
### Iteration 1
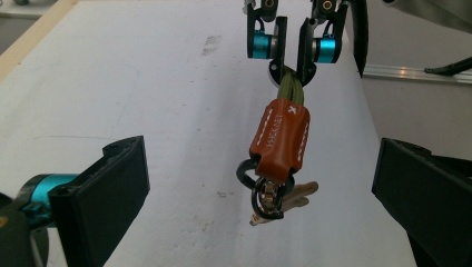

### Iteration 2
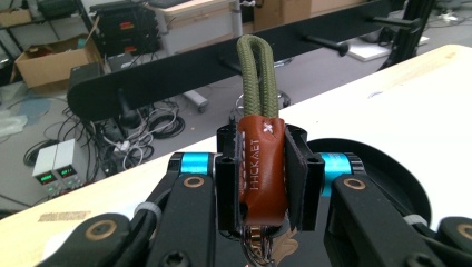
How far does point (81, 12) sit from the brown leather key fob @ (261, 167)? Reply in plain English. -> Taking depth into account, the brown leather key fob @ (261, 167) and point (81, 12) are 291.4 centimetres apart.
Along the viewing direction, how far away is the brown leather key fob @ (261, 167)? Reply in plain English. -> The range from the camera to the brown leather key fob @ (261, 167) is 8.7 centimetres.
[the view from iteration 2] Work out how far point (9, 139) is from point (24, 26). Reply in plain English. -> A string stretched from point (9, 139) to point (24, 26) would measure 139.5 centimetres.
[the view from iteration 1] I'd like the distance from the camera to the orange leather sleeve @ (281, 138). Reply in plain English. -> Measured from the camera, the orange leather sleeve @ (281, 138) is 10.6 centimetres away.
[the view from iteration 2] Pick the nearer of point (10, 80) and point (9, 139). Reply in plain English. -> Comparing point (10, 80) with point (9, 139), the nearer to the camera is point (9, 139).
